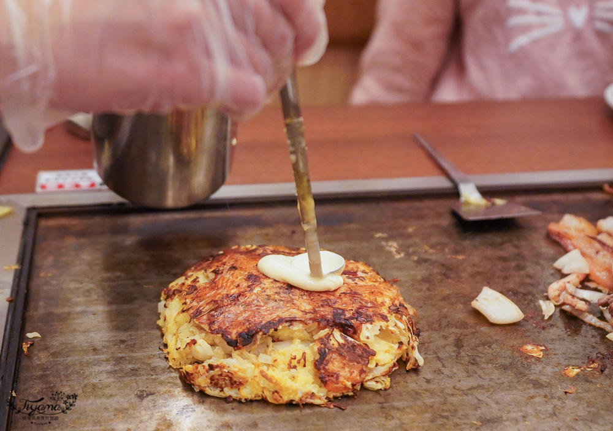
The scene depth at the mayonnaise dollop is 22.2 inches.
The metal spatula has a depth from the camera of 27.6 inches.
Of the stainless steel cup and the spot at pixel column 235, row 38, the one in front from the camera's view is the spot at pixel column 235, row 38.
Along the camera's viewing axis, the spot at pixel column 576, row 278 is 23.7 inches out.
The range from the camera to the spot at pixel column 430, row 111 is 34.8 inches.
The spot at pixel column 10, row 119 sits 17.6 inches from the camera.
The distance separating the stainless steel cup located at column 163, row 155 and the mayonnaise dollop located at column 303, row 271 is roughly 5.2 inches.
From the metal spatula located at column 472, row 196 to the spot at pixel column 235, row 38 it is 12.5 inches.
